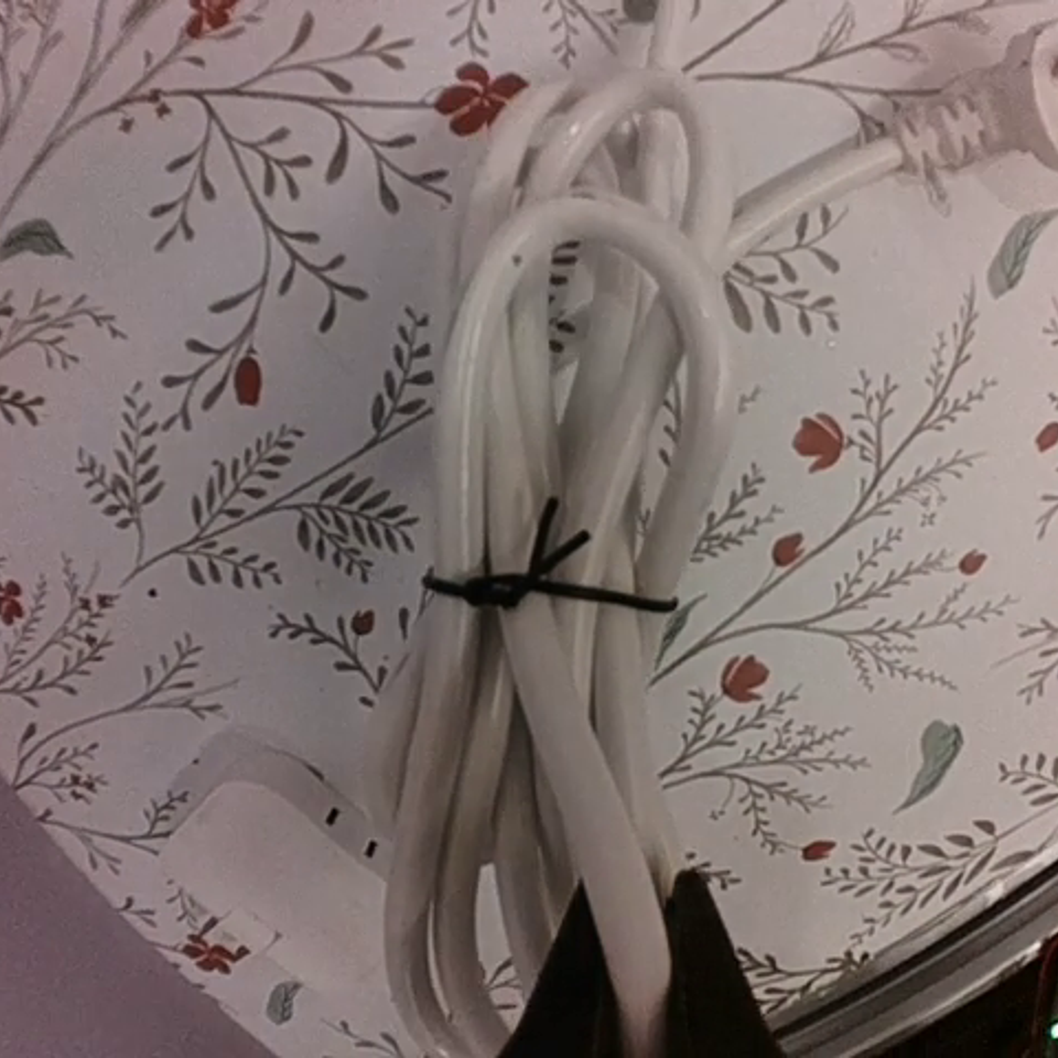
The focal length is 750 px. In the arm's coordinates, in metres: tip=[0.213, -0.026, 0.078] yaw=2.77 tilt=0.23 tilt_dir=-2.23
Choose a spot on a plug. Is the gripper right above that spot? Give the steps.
Plug: at (1054, 100)
Spot straight below the gripper: (618, 677)
Error right in the image: about 0.102 m
Error up in the image: about 0.138 m
Image right, in the arm's axes = (cos(yaw), sin(yaw)) = (cos(2.77), sin(2.77)) = (-0.932, 0.363)
Image up, in the arm's axes = (-sin(yaw), cos(yaw)) = (-0.363, -0.932)
Move = error right * image right + error up * image up = 0.102 * (-0.932, 0.363) + 0.138 * (-0.363, -0.932) = (-0.145, -0.092) m
New position = tip + move = (0.213, -0.026) + (-0.145, -0.092) = (0.068, -0.118) m
Distance to move = sqrt((-0.145)^2 + (-0.092)^2) = 0.172 m
Lined up (within 0.02 m)? 0.172 >= 0.02, so no
